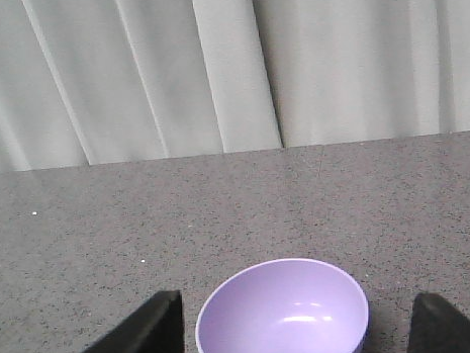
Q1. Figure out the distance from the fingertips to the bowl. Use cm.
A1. around 31.9 cm

